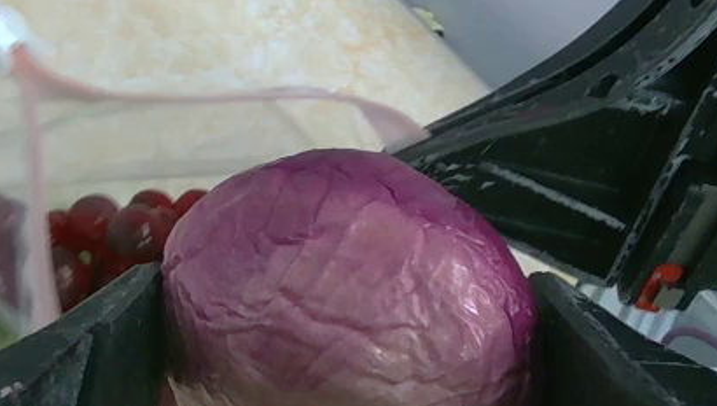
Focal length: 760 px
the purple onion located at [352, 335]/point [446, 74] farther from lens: point [446, 74]
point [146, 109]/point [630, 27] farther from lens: point [146, 109]
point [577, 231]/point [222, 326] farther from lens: point [577, 231]
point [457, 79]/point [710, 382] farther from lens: point [457, 79]
